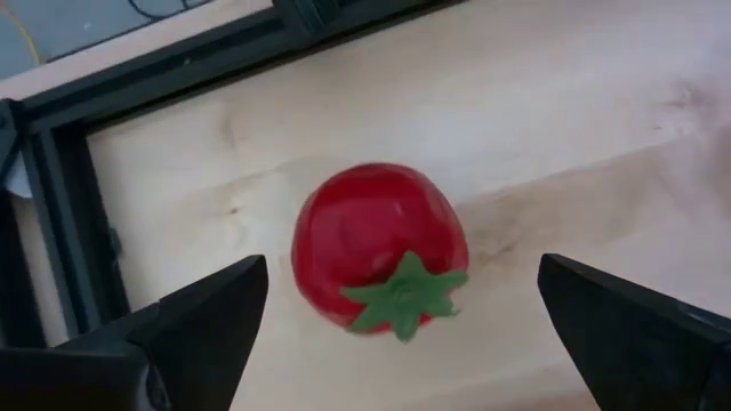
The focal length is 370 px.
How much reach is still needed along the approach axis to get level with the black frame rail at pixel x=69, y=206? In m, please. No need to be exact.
0.08
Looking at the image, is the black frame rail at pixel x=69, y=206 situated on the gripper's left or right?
left
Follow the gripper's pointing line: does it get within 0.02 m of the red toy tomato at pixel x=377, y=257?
yep
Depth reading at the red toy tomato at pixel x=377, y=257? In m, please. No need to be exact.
0.12
